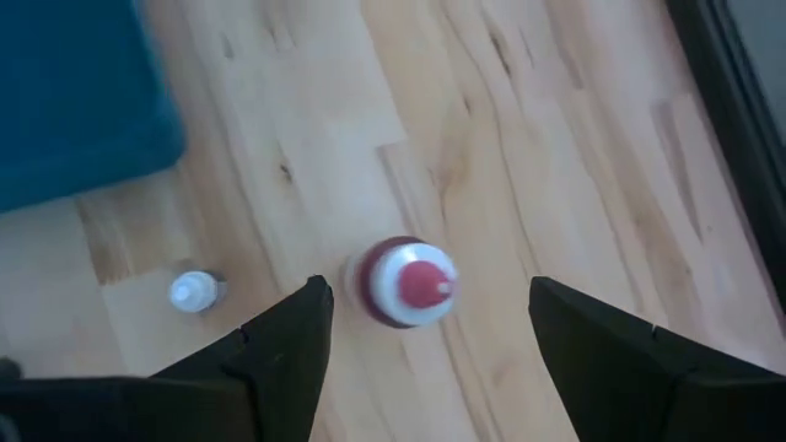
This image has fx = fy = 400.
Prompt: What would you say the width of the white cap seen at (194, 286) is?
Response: Approximately 2.0 cm.

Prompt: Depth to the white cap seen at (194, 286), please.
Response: Approximately 16.6 cm.

